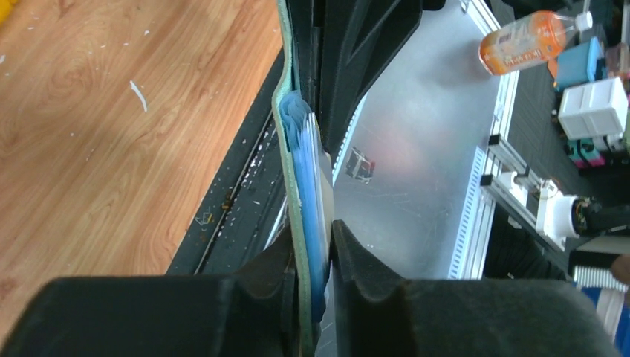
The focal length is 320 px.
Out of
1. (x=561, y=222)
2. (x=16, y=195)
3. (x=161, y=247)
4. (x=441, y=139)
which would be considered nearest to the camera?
(x=16, y=195)

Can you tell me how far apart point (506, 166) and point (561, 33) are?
31.2cm

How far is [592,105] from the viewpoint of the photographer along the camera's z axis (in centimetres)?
317.0

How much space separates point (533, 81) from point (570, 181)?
132.4cm

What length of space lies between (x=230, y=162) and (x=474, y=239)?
57.0 centimetres

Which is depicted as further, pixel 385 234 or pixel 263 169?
pixel 385 234

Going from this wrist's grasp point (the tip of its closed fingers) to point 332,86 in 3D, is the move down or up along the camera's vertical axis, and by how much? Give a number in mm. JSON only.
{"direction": "up", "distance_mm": 54}

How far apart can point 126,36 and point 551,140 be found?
407.1 centimetres

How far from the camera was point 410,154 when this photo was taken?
0.594 metres

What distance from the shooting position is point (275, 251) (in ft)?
0.326

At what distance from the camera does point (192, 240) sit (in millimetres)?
368

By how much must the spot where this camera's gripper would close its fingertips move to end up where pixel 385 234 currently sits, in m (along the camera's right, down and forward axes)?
(0.109, 0.070, 0.392)

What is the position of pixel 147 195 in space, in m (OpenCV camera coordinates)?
(-0.184, 0.014, 0.338)

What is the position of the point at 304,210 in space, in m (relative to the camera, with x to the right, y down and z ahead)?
(-0.005, 0.008, 0.097)

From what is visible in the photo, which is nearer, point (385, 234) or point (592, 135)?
point (385, 234)

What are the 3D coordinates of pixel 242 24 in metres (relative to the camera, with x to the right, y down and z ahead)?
(-0.101, -0.203, 0.414)

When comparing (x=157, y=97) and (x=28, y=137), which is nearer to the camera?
(x=28, y=137)

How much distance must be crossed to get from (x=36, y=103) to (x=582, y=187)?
496.9 centimetres

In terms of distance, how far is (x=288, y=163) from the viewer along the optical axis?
9.8cm

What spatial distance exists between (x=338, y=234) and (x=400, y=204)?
471 mm

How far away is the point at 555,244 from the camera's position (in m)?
0.871

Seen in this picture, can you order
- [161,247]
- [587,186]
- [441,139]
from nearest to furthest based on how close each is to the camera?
[161,247] < [441,139] < [587,186]

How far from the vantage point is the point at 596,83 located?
3.266 metres

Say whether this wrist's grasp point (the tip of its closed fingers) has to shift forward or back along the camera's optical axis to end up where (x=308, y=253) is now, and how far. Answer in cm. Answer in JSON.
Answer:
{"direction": "back", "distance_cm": 5.3}

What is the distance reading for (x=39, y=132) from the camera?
29.0 centimetres

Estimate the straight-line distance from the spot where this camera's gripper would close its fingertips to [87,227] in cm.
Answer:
27.5

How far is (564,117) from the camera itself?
10.952ft
